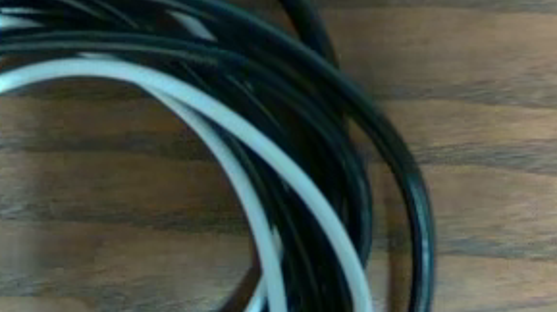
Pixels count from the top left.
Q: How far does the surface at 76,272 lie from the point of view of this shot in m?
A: Roughly 0.119 m
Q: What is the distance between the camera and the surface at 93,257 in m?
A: Roughly 0.119 m
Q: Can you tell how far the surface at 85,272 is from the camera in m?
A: Roughly 0.119 m
